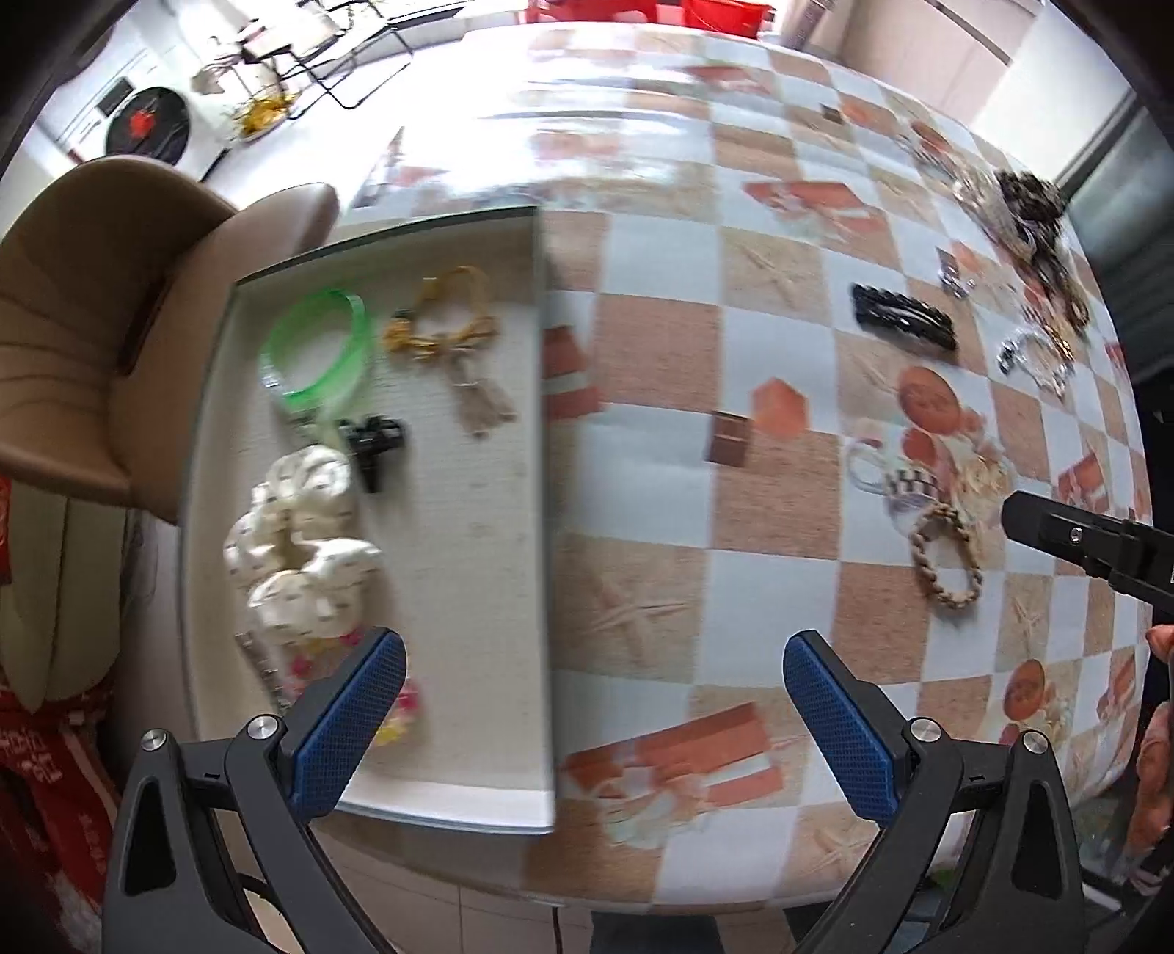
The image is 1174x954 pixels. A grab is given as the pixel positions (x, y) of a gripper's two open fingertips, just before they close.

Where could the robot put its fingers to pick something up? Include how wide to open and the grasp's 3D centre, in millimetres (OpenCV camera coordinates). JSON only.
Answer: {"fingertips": [[273, 411], [368, 289]], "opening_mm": 90, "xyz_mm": [-157, -88, 215]}

